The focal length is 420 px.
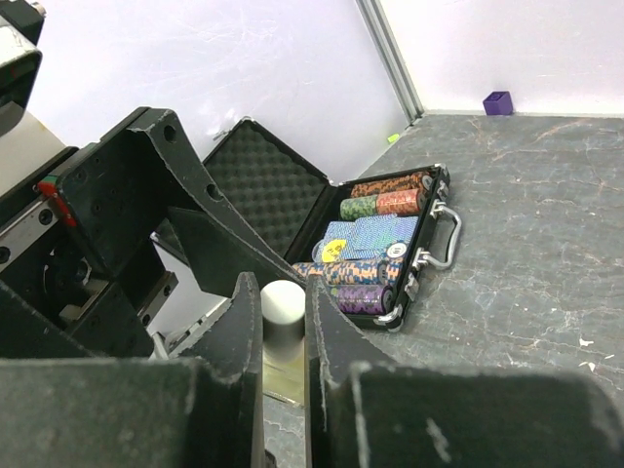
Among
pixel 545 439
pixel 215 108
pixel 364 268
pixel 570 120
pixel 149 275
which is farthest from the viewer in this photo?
pixel 215 108

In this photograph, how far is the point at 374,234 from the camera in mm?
635

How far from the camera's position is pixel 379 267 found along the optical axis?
21.95 inches

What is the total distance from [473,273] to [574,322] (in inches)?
5.00

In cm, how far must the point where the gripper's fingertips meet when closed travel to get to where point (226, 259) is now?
6.0

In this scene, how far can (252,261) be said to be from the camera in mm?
193

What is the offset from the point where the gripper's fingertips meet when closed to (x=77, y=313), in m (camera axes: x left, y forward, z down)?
(0.084, 0.012, 0.014)

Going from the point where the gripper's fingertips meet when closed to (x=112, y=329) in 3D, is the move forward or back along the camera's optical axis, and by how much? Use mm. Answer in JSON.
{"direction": "forward", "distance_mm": 26}

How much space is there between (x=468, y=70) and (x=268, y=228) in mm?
472

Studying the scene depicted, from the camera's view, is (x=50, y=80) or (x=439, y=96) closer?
(x=50, y=80)

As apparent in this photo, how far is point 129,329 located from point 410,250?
0.43 metres

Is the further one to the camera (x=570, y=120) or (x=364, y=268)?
(x=570, y=120)

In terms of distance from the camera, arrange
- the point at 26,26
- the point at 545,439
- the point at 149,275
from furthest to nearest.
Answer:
the point at 149,275 > the point at 26,26 > the point at 545,439

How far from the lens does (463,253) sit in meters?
0.56

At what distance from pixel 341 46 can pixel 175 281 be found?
2.431 ft

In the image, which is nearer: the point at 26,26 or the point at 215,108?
the point at 26,26

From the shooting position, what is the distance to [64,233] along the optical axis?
160mm

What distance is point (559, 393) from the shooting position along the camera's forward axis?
0.03 metres

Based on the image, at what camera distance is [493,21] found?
0.68 metres

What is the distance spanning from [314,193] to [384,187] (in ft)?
0.46

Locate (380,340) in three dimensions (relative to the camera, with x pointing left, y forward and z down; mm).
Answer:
(-84, 524, 132)

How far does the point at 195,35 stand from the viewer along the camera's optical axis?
68.0cm

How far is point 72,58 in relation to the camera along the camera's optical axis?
0.60 metres

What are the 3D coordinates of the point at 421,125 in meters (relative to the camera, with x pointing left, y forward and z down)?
(-0.223, 0.873, -0.222)

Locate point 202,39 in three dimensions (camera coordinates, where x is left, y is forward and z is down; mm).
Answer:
(182, 689, -322)

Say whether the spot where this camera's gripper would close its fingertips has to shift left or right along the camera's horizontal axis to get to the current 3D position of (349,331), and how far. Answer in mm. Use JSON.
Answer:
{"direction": "right", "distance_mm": 17}

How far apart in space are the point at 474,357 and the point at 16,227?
0.43m
